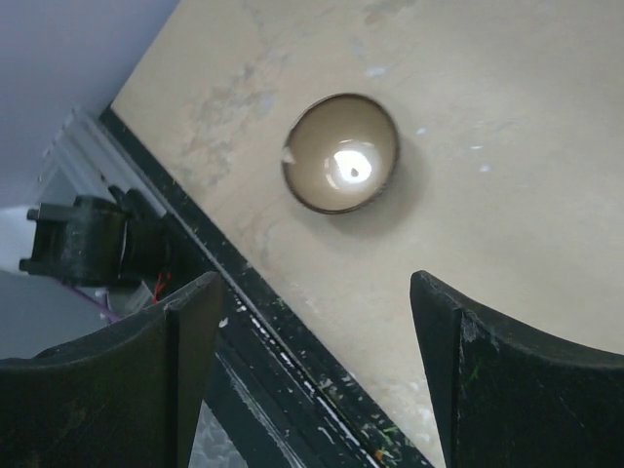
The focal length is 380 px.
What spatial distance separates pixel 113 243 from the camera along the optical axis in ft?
1.223

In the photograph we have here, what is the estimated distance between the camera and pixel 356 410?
36.7 cm

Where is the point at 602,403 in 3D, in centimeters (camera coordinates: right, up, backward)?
(3.9, -2.3, -5.2)

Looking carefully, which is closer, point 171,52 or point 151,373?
point 151,373

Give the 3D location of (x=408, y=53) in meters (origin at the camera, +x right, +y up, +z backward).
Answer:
(0.093, 0.193, -0.393)

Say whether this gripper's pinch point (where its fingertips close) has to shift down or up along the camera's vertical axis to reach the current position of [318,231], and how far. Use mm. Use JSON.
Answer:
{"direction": "up", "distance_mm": 24}

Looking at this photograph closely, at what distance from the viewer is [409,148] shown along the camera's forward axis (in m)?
0.380

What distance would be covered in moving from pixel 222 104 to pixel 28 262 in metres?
0.277

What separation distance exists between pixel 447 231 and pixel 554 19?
214mm

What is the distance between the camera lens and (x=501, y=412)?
3.00 inches

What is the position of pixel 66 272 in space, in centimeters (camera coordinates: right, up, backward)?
(-22.9, -3.0, -34.5)

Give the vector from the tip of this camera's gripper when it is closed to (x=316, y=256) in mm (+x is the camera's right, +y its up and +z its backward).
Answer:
(-1, -3, -255)

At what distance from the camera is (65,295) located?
561mm

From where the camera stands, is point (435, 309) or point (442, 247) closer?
point (435, 309)

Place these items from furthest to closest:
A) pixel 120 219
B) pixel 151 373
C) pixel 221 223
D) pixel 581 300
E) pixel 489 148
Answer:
pixel 221 223, pixel 120 219, pixel 489 148, pixel 581 300, pixel 151 373

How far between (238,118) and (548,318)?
0.392 m

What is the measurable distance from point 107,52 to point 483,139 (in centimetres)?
53.1

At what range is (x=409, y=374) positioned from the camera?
1.155 ft

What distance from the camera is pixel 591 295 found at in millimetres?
305

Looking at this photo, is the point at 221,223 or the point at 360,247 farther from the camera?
the point at 221,223

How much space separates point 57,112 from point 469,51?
1.865 feet

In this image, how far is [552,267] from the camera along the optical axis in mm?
318

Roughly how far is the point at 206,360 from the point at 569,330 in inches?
11.92

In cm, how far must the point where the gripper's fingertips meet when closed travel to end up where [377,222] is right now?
24.3

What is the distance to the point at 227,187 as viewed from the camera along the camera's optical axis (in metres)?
0.462

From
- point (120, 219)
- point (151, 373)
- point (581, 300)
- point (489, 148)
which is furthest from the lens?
point (120, 219)

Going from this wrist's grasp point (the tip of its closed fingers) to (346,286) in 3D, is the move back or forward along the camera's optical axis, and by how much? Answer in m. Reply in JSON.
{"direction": "forward", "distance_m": 0.238}
